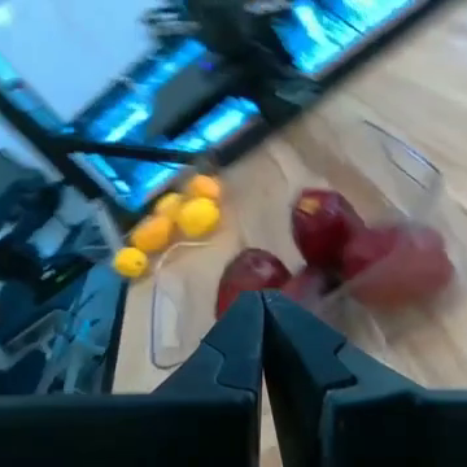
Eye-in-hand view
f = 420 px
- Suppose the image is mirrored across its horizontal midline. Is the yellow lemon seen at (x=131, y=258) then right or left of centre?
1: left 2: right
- 1: left
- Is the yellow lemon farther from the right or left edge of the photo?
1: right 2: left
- 1: right
